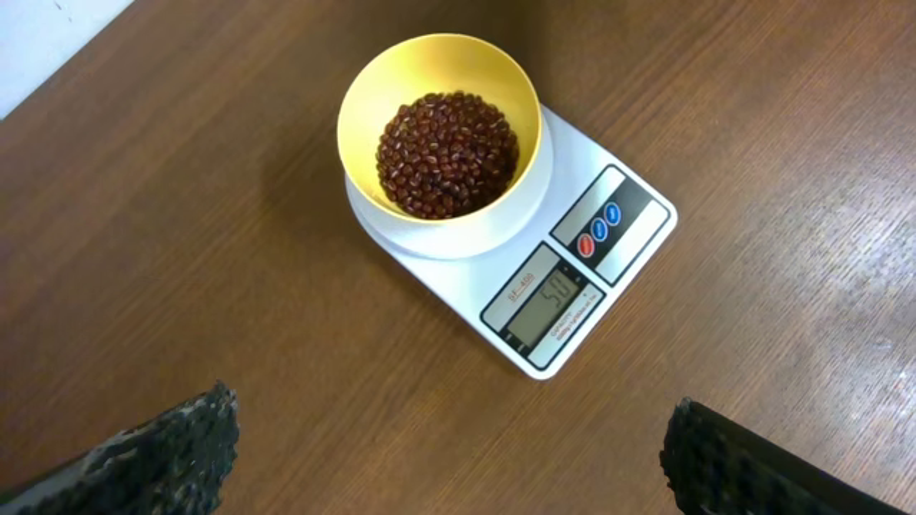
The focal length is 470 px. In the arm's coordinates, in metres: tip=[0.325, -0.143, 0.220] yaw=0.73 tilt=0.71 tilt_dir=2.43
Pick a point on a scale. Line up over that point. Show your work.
Scale: at (533, 291)
Spot straight below the gripper: (493, 390)
Offset right in the image ≈ 0.028 m
Offset up in the image ≈ 0.065 m
Image right, in the arm's axes = (cos(yaw), sin(yaw)) = (cos(0.73), sin(0.73)) = (0.745, 0.667)
Image up, in the arm's axes = (-sin(yaw), cos(yaw)) = (-0.667, 0.745)
Move = offset right * image right + offset up * image up = 0.028 * (0.745, 0.667) + 0.065 * (-0.667, 0.745) = (-0.022, 0.067) m
Target = tip + move = (0.325, -0.143) + (-0.022, 0.067) = (0.303, -0.076) m
Length of the move = sqrt((-0.022)^2 + 0.067^2) = 0.071 m
Lined up to begin with (within 0.02 m)? 0.071 >= 0.02, so no
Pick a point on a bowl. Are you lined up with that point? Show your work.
Bowl: at (440, 63)
Spot straight below the gripper: (493, 390)
Offset right in the image ≈ -0.028 m
Offset up in the image ≈ 0.204 m
Image right, in the arm's axes = (cos(yaw), sin(yaw)) = (cos(0.73), sin(0.73)) = (0.745, 0.667)
Image up, in the arm's axes = (-sin(yaw), cos(yaw)) = (-0.667, 0.745)
Move = offset right * image right + offset up * image up = -0.028 * (0.745, 0.667) + 0.204 * (-0.667, 0.745) = (-0.157, 0.133) m
Target = tip + move = (0.325, -0.143) + (-0.157, 0.133) = (0.168, -0.010) m
Length of the move = sqrt((-0.157)^2 + 0.133^2) = 0.206 m
Lined up (within 0.02 m)? 0.206 >= 0.02, so no
